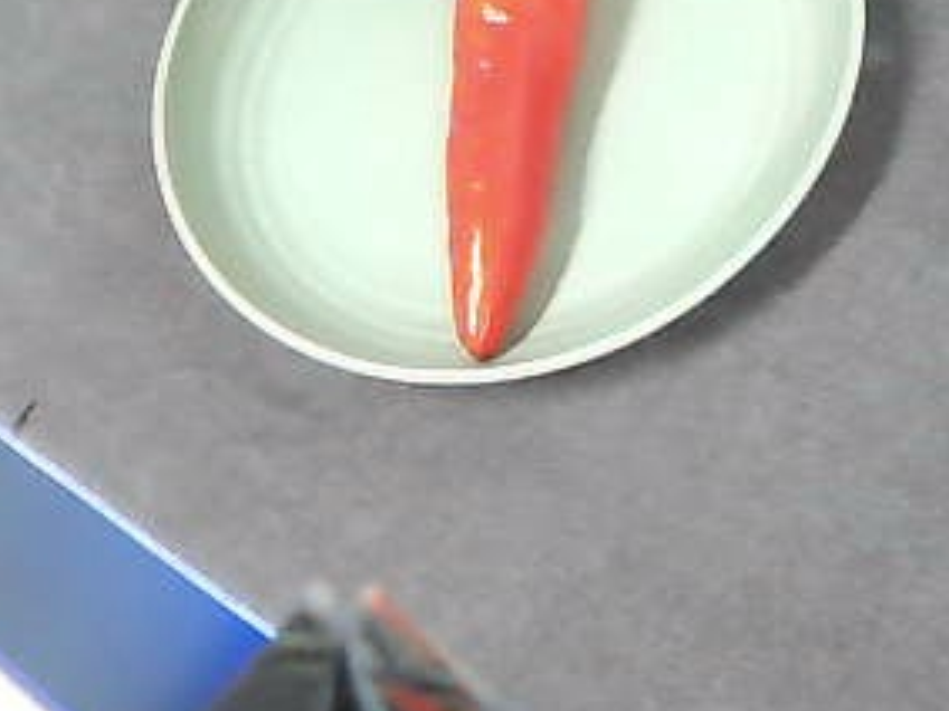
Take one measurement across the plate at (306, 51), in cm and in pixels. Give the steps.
True size ≈ 19.7 cm
Edges: (155, 97), (861, 53)
Size in the image = √((861 − 155)² + (97 − 53)²) = 707 px
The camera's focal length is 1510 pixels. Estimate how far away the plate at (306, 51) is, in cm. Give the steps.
Depth = focal length × true size ÷ size in the image = 1510 × 19.7 ÷ 707 = 42.1 cm
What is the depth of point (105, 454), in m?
0.433
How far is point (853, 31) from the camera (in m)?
0.384
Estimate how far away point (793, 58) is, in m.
0.404
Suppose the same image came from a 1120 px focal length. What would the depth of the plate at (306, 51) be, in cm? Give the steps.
Depth = focal length × true size ÷ size in the image = 1120 × 19.7 ÷ 707 = 31.2 cm
